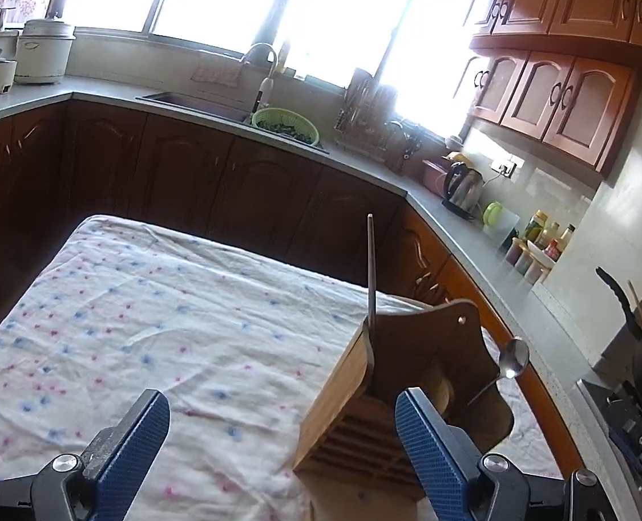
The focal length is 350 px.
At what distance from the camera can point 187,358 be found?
1.072 feet

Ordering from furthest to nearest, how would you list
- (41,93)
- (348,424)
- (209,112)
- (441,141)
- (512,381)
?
(441,141) > (209,112) > (41,93) > (512,381) > (348,424)

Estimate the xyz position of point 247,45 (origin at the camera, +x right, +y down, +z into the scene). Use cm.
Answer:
(-36.4, -121.6, 168.1)

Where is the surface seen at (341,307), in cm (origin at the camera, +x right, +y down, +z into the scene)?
(3.1, 7.0, 52.4)

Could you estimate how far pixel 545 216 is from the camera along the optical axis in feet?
4.116

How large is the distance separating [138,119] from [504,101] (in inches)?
59.64

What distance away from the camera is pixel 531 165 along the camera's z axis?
1.450 metres

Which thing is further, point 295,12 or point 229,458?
point 295,12

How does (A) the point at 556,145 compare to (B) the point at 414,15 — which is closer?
(A) the point at 556,145

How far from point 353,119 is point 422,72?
0.688m

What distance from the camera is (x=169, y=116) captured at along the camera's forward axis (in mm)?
1149

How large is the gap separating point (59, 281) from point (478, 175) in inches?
62.32

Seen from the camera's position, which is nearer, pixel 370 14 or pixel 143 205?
pixel 143 205

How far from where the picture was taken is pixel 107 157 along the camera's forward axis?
117.9cm

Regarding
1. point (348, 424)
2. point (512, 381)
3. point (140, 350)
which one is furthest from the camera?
point (512, 381)

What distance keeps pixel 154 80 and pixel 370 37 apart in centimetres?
120.4

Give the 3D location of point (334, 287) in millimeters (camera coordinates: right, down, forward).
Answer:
(22, 43, 565)

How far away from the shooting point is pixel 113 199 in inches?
50.02

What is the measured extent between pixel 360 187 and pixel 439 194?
52.2 centimetres

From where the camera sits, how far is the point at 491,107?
4.606 ft

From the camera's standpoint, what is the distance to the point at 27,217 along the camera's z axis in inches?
38.71

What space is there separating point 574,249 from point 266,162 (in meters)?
1.118

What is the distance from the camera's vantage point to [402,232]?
1357mm
